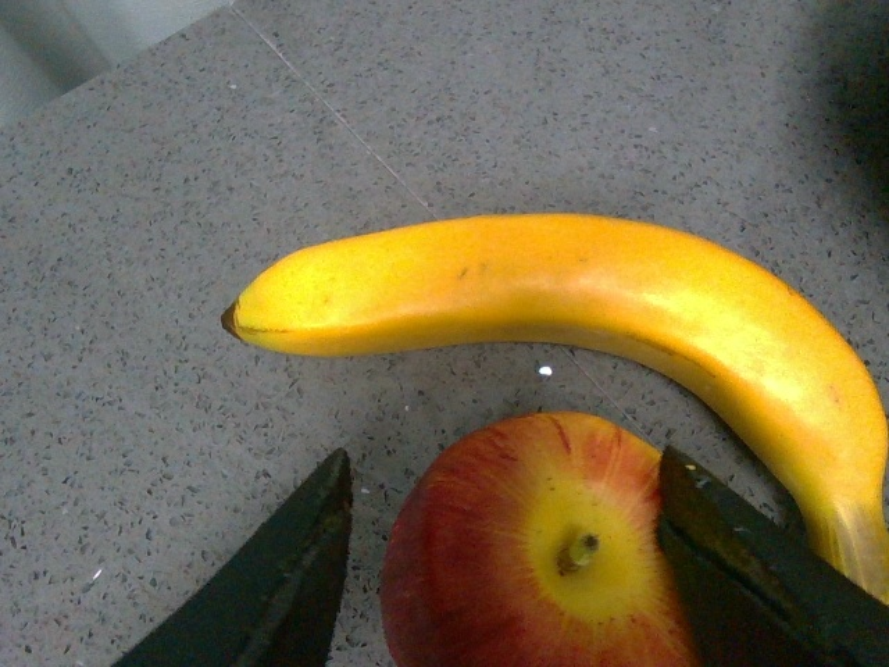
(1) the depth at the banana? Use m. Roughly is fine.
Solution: 0.14 m
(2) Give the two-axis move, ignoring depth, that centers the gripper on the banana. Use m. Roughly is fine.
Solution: right: 0.04 m, up: 0.01 m
